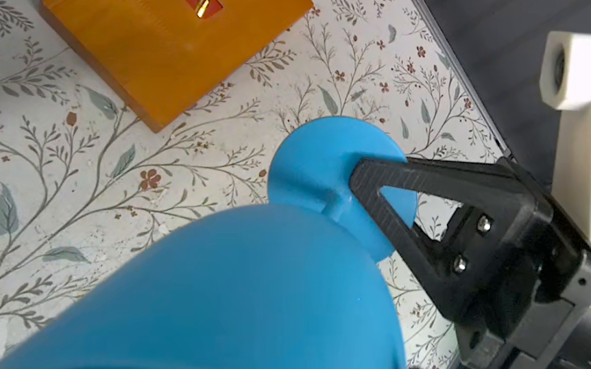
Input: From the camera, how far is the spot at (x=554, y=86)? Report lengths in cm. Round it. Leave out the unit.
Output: 18
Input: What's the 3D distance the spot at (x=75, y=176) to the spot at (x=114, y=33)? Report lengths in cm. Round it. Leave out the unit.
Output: 11
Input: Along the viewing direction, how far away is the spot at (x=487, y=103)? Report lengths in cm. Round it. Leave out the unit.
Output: 68
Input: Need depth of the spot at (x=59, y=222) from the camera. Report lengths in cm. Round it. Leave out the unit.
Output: 37
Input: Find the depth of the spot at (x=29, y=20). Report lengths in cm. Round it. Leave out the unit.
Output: 39
